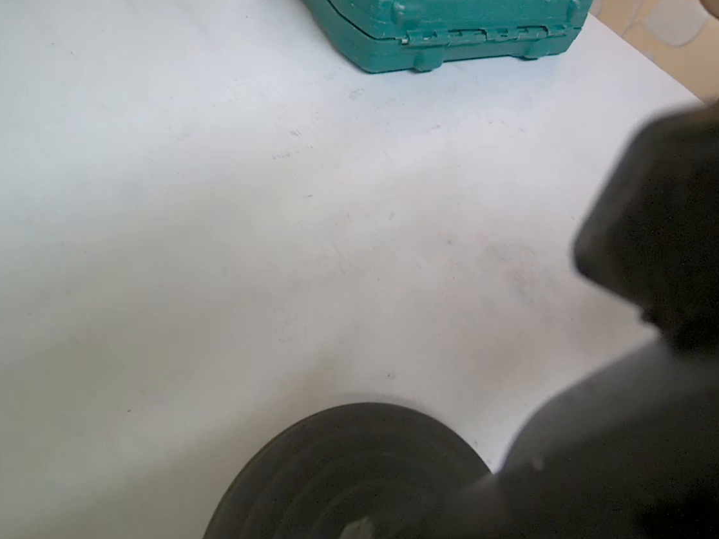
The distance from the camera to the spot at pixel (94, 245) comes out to 0.208 m.
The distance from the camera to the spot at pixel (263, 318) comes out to 0.199 m.
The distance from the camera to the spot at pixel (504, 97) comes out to 0.344 m.
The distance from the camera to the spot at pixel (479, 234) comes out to 0.251 m.
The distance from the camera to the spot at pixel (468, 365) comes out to 0.200 m.
